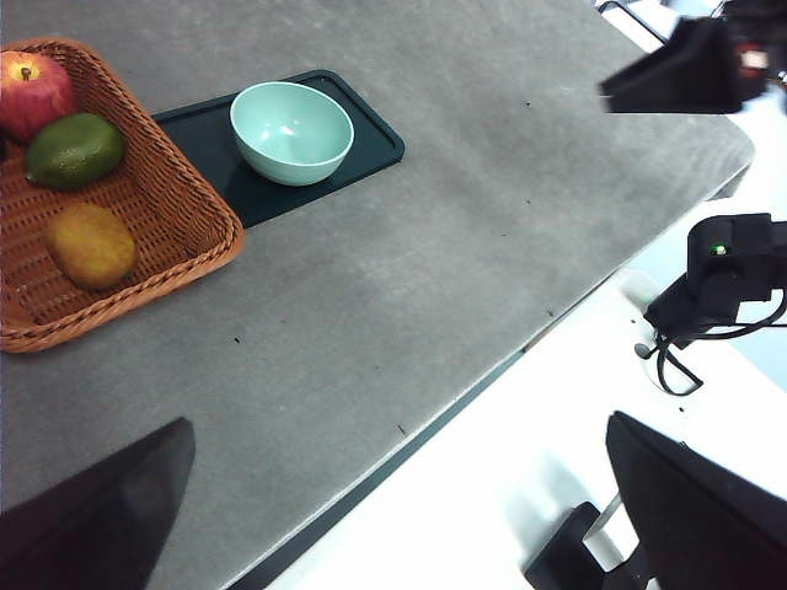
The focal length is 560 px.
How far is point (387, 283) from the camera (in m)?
0.549
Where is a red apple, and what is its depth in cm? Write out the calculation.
Location: (33, 94)
Edge pixels: (39, 54), (39, 129)
Size in the image = 129 - 54 = 75 px
Physical size: about 6.5 cm
Depth = focal length * physical size / size in the image = 560 * 6.5 / 75 = 48.5 cm
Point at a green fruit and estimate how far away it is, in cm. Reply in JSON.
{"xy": [74, 148], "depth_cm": 45.9}
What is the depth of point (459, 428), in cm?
48.4
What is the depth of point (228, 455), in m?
0.417
